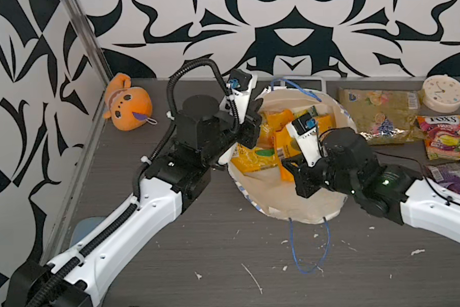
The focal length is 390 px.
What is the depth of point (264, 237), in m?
0.909
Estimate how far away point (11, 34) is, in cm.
83.5
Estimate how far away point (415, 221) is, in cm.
56.5
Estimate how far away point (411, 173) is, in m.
0.593
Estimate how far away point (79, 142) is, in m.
1.133
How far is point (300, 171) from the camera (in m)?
0.694
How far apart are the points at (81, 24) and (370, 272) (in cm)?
100.0
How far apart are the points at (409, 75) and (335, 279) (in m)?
0.723
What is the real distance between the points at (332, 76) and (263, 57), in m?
0.231
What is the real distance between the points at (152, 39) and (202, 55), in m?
0.154
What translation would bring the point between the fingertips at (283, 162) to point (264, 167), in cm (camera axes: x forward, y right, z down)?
20.1, -4.7, 3.7
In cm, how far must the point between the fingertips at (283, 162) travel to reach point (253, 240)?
23.3
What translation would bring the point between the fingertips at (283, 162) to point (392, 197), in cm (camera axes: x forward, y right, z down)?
-23.5, 15.5, 2.7
